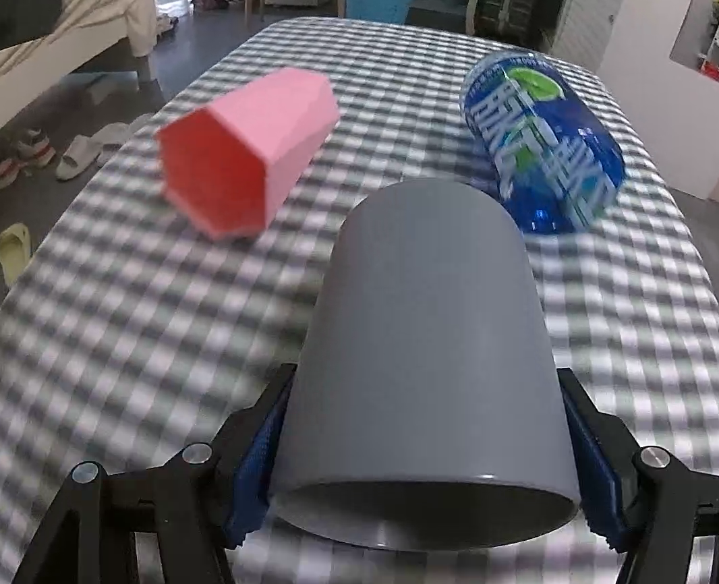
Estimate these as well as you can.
the checkered table at pixel (124, 323) camera distance: 16.7 cm
spatial distance the checkered table at pixel (124, 323) to the surface at (109, 412): 4.2 cm
the surface at (89, 176) z distance from camera: 104.3 cm
the grey cup at pixel (427, 350) or the pink hexagonal cup at pixel (249, 154) in front: the grey cup
dist the pink hexagonal cup at pixel (249, 154) to the grey cup at pixel (427, 350): 11.4 cm
additional distance the surface at (690, 249) beyond the surface at (123, 417): 6.3 cm
more distant: the surface at (109, 412) or the surface at (615, 272): the surface at (615, 272)
the surface at (268, 341) observed depth: 16.7 cm
